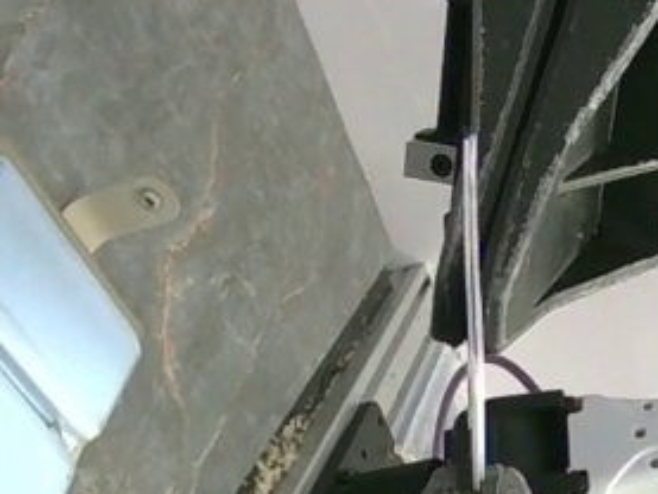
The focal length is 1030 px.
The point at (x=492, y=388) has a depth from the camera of 33 in.
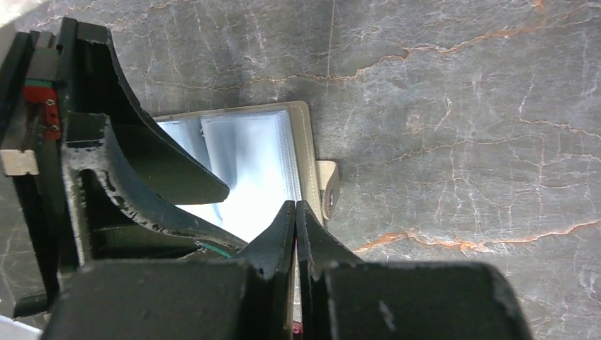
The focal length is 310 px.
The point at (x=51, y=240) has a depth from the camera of 4 in.
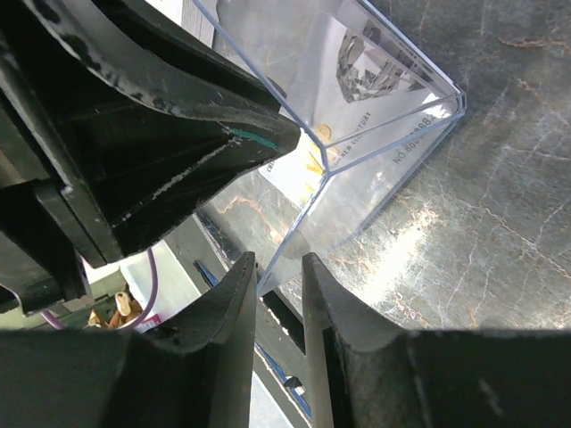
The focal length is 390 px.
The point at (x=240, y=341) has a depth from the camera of 3 in.
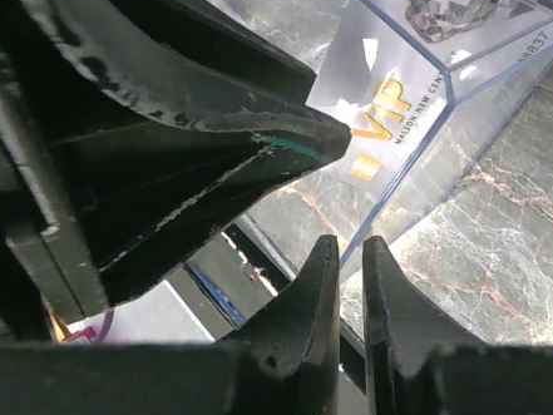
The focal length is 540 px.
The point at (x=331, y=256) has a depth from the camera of 5 in.
